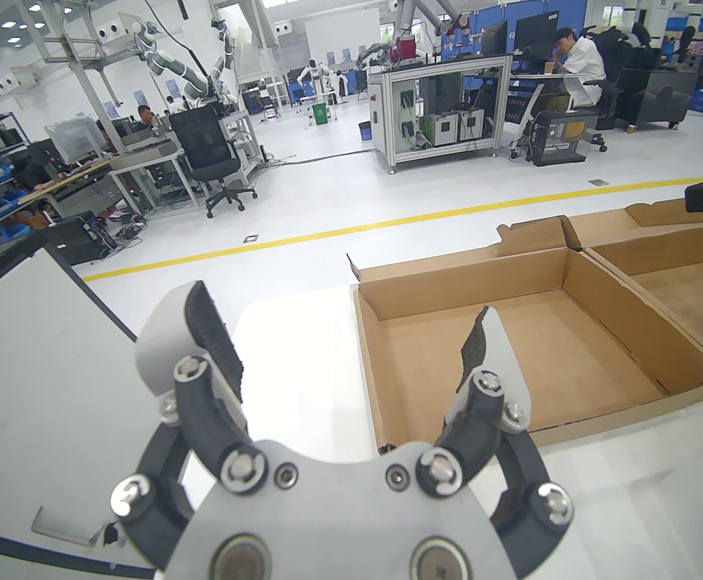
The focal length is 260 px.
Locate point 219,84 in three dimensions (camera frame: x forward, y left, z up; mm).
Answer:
(3414, 1677, 2856)

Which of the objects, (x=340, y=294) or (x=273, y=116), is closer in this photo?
(x=340, y=294)

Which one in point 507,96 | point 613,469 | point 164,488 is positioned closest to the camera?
point 164,488

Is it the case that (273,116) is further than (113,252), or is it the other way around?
(273,116)

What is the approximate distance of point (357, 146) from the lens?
3896 mm

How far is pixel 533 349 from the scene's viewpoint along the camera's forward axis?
32.2 centimetres

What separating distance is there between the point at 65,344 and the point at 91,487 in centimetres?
24.2

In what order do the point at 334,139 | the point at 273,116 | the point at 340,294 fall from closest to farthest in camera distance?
the point at 340,294, the point at 334,139, the point at 273,116

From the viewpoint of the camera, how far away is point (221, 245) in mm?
2358

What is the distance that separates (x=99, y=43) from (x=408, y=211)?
452.8 cm

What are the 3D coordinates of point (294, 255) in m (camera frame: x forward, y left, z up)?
(2.003, 0.366, 0.291)

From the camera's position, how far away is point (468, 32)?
8.315ft

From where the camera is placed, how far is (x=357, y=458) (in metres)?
0.271

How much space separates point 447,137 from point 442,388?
10.451 feet

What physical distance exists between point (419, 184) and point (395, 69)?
1.141 metres

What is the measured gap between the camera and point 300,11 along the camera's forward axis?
4.876m

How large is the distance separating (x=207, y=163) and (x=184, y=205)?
2.839 feet

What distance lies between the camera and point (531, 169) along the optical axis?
246.2cm

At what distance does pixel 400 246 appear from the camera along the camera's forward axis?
1.861 m

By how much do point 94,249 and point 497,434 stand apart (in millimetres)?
3780

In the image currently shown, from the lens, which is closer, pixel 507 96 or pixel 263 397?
pixel 263 397

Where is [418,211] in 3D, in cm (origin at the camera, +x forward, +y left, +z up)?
(219.5, -63.8, 69.4)

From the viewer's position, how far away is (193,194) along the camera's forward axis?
10.360 ft
